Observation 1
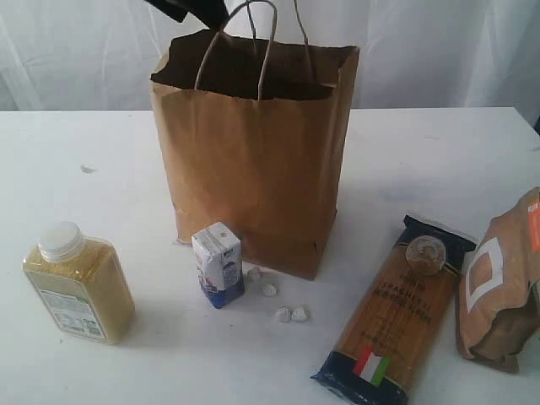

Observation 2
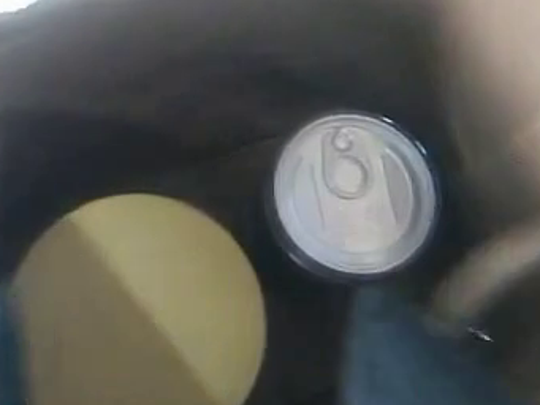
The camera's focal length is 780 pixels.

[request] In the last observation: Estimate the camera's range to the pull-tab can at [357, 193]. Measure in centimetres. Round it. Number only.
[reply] 33
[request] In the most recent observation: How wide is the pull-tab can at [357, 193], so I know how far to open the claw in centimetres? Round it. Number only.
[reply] 7
